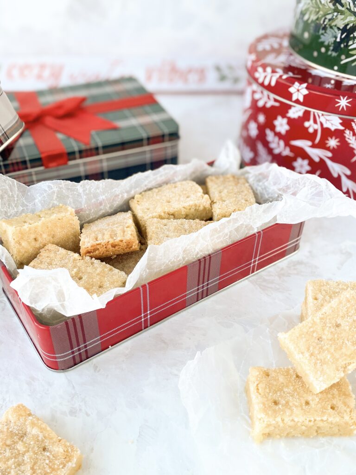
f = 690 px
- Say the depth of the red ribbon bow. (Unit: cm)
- 58 centimeters.
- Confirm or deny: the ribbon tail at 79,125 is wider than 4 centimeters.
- No.
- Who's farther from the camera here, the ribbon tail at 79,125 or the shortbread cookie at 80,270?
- The ribbon tail.
